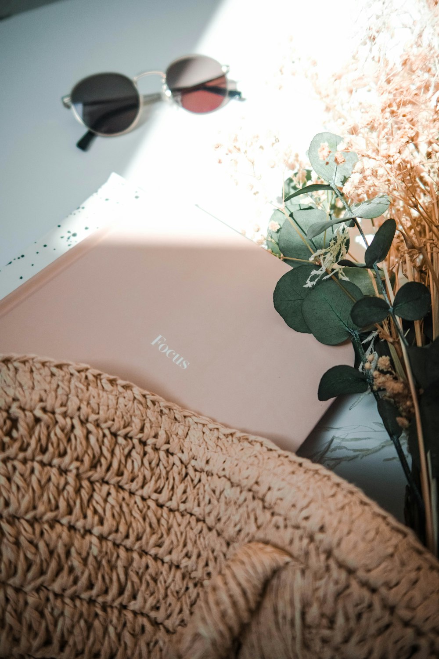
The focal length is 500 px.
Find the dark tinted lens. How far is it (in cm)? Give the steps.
Position in the image: (106, 102)
Opposite edges: (72, 92), (138, 111)
Size in pixels = sqrt((138 - 72)^2 + (111 - 92)^2) = 69 px
Actual size: about 5.8 cm
Depth = focal length * actual size / size in pixels = 500 * 5.8 / 69 = 42.0 cm
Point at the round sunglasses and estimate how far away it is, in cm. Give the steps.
Position in the image: (127, 101)
Opposite edges: (73, 113), (227, 78)
Size in pixels = sqrt((227 - 73)^2 + (113 - 78)^2) = 158 px
Actual size: about 13.4 cm
Depth = focal length * actual size / size in pixels = 500 * 13.4 / 158 = 42.4 cm
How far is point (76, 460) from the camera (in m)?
0.24
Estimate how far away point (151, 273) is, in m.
0.33
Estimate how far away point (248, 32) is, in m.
0.44
